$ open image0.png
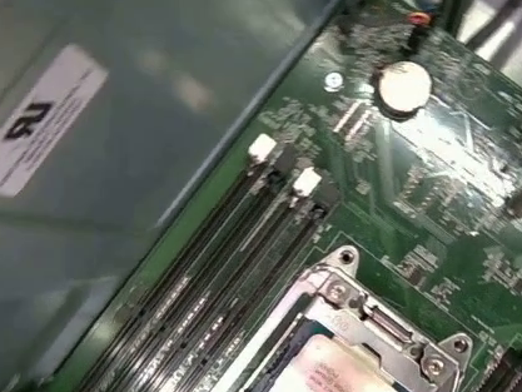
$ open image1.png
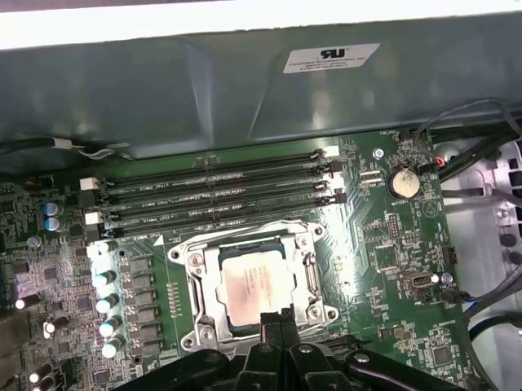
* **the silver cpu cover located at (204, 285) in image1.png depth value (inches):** 8
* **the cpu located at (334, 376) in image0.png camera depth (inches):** 7
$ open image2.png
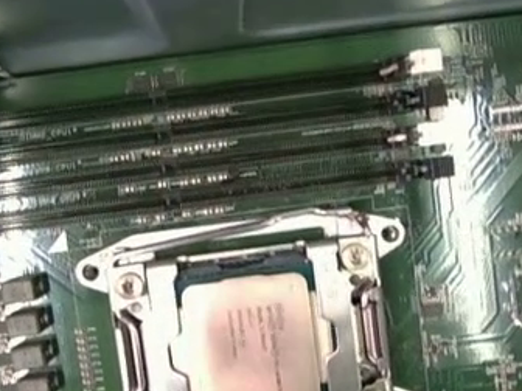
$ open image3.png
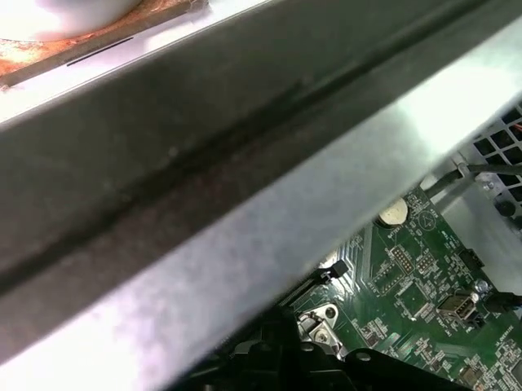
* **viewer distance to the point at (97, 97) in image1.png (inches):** 5
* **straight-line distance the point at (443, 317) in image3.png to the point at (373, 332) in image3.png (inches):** 2
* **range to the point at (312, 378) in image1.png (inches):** 3
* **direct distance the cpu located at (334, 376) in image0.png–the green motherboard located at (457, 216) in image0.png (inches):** 3
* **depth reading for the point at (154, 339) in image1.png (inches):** 8
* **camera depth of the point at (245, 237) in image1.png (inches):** 8
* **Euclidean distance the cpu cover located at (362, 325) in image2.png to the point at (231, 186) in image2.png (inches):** 2
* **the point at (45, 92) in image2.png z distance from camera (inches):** 7
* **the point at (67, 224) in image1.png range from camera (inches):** 8
